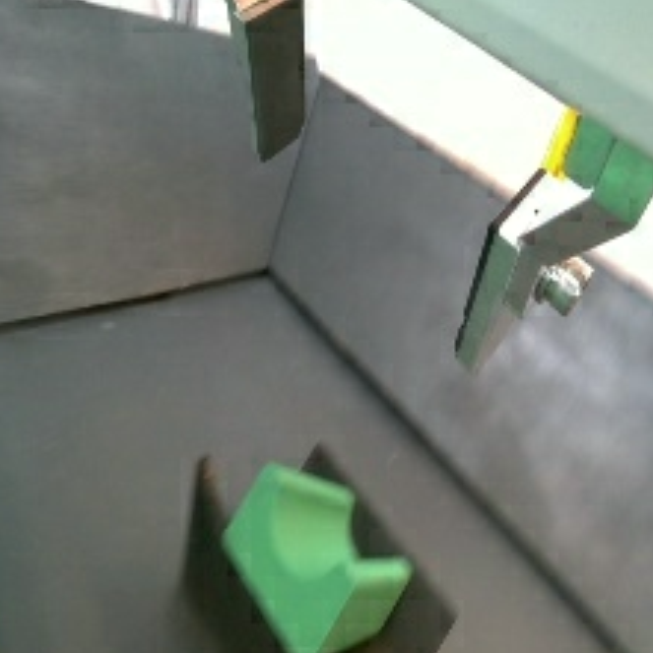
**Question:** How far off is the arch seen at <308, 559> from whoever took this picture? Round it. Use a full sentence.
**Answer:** The arch seen at <308, 559> appears at a camera distance of 9 inches.

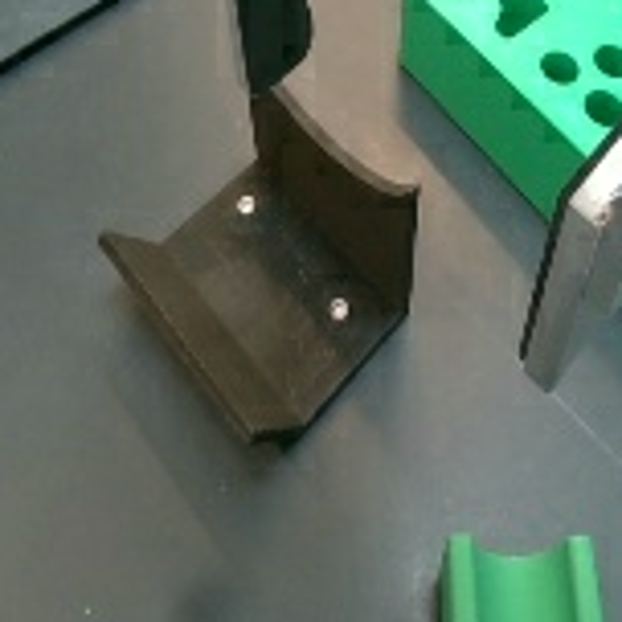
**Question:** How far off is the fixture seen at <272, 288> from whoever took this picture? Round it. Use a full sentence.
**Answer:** The fixture seen at <272, 288> appears at a camera distance of 14 inches.

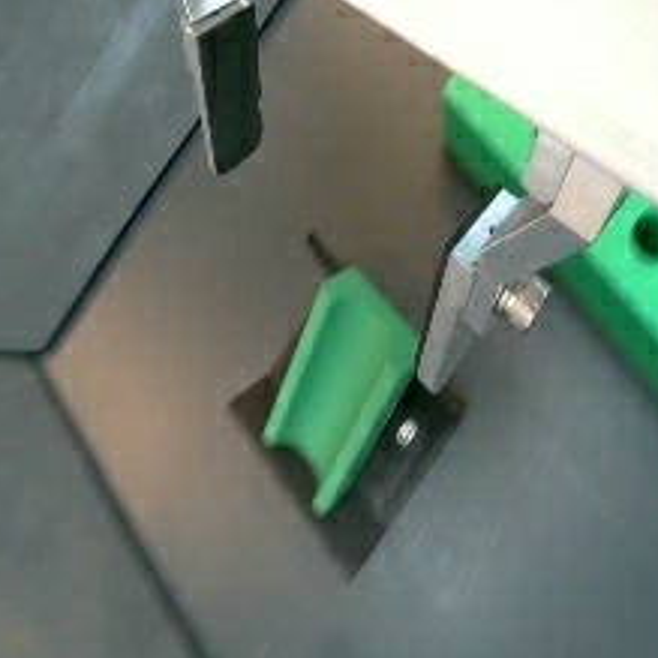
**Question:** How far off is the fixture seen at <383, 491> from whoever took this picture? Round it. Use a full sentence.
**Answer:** The fixture seen at <383, 491> appears at a camera distance of 13 inches.

